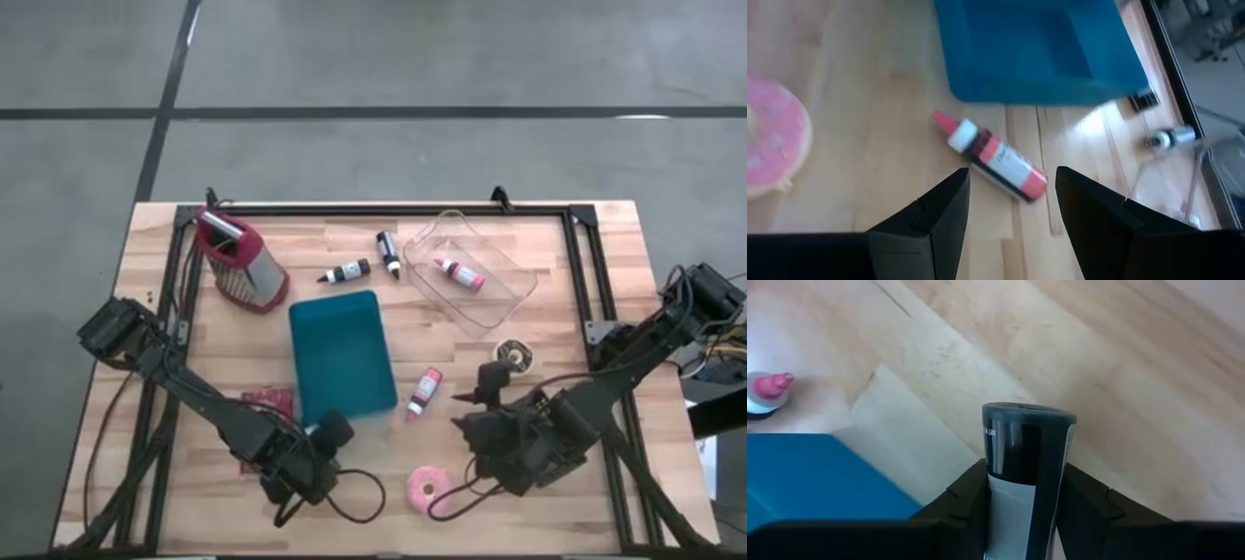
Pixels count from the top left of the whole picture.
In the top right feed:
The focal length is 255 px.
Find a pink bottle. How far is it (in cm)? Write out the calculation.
Location: (992, 159)
Opposite edges: (934, 113), (1042, 194)
Apparent size = √((1042 − 934)² + (194 − 113)²) = 135 px
Actual size ≈ 11.6 cm
Distance = focal length × actual size / apparent size = 255 × 11.6 / 135 = 21.9 cm
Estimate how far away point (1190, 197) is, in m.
0.367
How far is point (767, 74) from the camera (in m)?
0.182
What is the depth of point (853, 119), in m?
0.200
